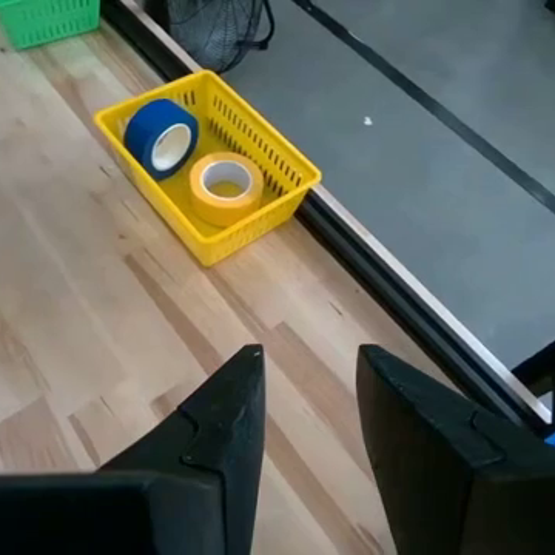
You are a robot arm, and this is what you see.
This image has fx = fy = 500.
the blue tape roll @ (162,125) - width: 0.055 m.
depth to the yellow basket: 0.431 m.
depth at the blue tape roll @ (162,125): 0.385 m.
